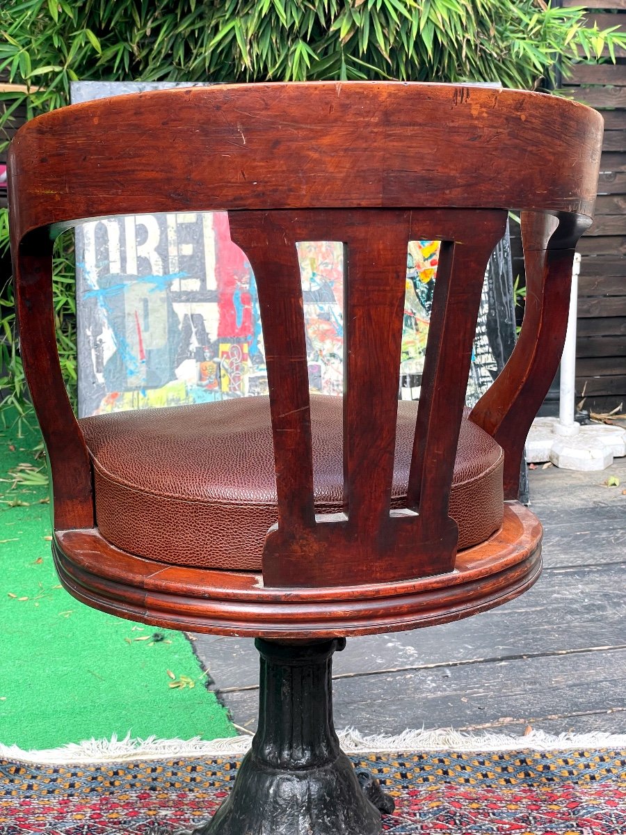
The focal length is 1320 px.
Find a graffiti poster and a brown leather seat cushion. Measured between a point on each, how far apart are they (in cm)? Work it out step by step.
Graffiti poster: pixel (212, 309), depth ≈ 308.3 cm
Brown leather seat cushion: pixel (234, 479), depth ≈ 122.3 cm
Difference in the image plane ≈ 34.8 cm
Depth difference = 308.3 - 122.3 = 186.0 cm
Distance = √(difference in the image plane² + depth difference²) = √(34.8² + 186.0²) = 189.2 cm
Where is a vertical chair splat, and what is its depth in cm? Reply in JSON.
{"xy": [366, 390], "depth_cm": 112.8}
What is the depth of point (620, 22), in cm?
397.9
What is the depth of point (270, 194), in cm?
107.7
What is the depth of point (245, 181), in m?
1.075
